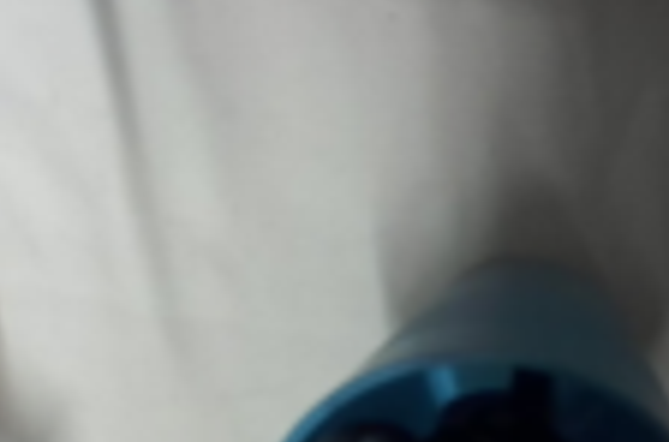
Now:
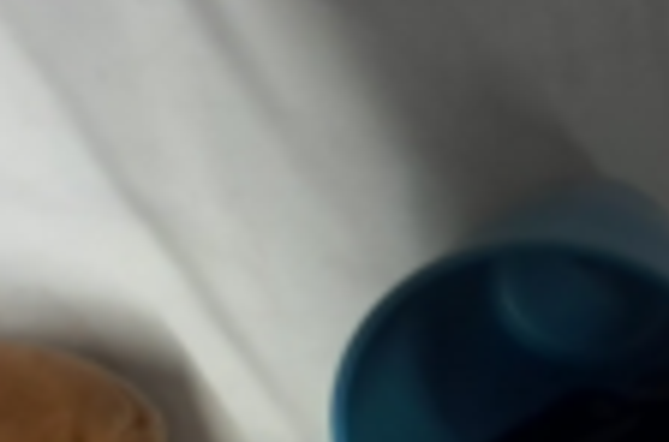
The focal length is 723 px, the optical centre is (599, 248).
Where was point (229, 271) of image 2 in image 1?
[59, 182]
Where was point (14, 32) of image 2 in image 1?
out of view
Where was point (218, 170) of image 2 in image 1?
[89, 76]
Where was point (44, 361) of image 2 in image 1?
out of view
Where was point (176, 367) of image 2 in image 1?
out of view
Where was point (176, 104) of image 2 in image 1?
out of view
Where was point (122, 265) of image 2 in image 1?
out of view
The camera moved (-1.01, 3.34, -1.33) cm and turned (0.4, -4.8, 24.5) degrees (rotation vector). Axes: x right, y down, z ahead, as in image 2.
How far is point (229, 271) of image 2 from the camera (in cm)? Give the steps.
Match in image 1: (59, 182)
Lens distortion: small
Corrected for the turn = (59, 182) rotated by (-0.4, 4.8, -24.5) degrees = (167, 395)
Disparity in y = 395 - 271 = 124 px
Pixels from centre = 395 - 248 = 147 px
Depth = (focal length * move down - pixels from centre * move ahead) / disparity = (723 * 3.34 - 147 * (-1.33)) / 124 = (2414.82 - (-195.51)) / 124 = 2610.33 / 124 = 21.1 cm
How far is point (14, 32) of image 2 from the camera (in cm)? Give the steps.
Match in image 1: out of view, so can't triangulate
Depth by eye ~ 19.0 cm
